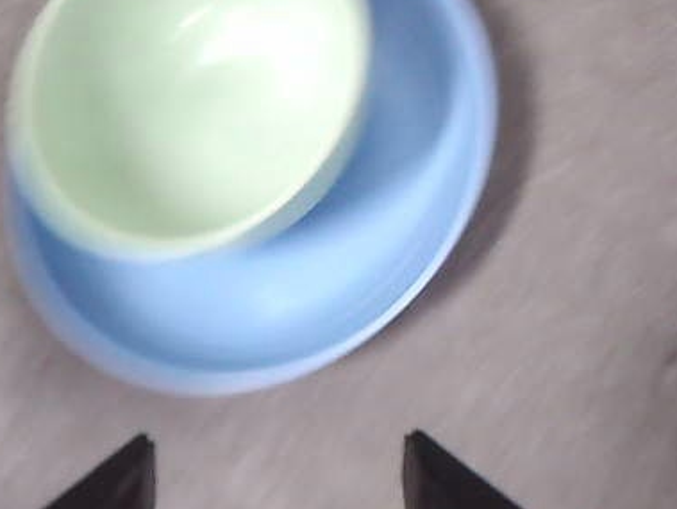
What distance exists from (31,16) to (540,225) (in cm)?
26.7

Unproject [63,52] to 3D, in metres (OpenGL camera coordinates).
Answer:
(-0.109, 0.080, -0.314)

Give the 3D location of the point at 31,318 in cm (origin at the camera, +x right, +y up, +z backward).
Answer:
(-13.5, -2.8, -34.5)

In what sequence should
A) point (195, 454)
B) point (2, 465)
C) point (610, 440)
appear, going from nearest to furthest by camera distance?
point (610, 440) → point (195, 454) → point (2, 465)

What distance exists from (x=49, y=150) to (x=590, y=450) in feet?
0.73

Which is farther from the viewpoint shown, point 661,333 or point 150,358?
point 150,358

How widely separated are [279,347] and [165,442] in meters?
0.06

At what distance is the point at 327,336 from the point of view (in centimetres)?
28.7

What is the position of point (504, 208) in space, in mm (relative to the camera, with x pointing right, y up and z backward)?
(59, 17, -296)

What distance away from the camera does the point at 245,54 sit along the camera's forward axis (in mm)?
335

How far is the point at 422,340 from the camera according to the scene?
0.29 meters

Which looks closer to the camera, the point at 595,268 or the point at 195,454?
the point at 595,268

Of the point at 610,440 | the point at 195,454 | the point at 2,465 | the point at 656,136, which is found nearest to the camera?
the point at 610,440

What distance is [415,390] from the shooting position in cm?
28.7

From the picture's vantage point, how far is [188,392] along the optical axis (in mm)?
315

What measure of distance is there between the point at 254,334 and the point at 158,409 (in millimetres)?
52

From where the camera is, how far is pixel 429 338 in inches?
11.45

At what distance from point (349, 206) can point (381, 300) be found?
0.147 feet

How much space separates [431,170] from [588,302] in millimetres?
71

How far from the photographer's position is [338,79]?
304 millimetres

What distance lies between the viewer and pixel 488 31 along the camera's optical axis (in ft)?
1.04

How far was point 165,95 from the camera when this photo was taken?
33.8 centimetres
